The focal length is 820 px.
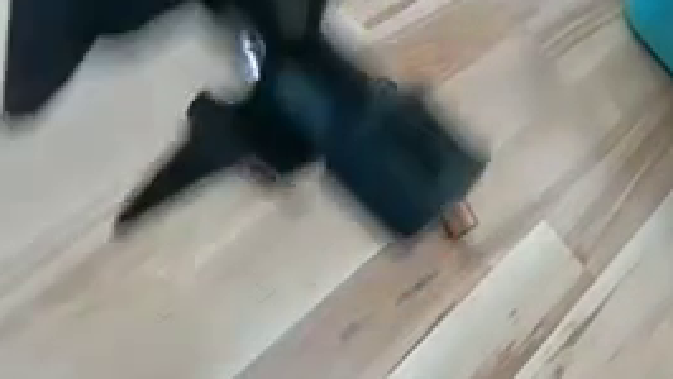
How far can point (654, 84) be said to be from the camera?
507 mm

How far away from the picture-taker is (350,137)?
0.664 ft

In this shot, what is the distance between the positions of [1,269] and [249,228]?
9.4cm

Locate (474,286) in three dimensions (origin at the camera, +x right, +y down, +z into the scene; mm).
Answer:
(67, 47, 391)

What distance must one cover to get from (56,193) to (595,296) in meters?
0.259

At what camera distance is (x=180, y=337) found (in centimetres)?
33.1

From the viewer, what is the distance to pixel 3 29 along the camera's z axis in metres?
0.361

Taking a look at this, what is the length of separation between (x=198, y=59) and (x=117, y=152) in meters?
0.060

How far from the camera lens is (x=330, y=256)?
0.370 meters

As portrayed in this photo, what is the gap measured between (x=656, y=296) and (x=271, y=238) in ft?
0.716

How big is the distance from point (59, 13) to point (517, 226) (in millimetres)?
244

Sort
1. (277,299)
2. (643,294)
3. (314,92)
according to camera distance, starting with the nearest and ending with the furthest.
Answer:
(314,92) → (277,299) → (643,294)

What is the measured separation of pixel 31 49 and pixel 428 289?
197 millimetres

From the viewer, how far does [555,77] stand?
0.473m

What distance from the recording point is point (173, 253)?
34.5 cm

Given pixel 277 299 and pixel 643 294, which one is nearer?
pixel 277 299

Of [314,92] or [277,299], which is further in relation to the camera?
[277,299]

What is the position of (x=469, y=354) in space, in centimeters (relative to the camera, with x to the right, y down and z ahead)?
(6.2, 7.7, 37.4)

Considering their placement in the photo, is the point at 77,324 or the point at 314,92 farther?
the point at 77,324

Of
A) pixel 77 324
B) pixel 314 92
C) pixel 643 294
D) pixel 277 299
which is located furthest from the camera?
pixel 643 294

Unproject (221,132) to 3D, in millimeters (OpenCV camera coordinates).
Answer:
(-29, -14, 227)

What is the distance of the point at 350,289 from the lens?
0.366m

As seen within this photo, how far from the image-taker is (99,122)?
1.176 feet
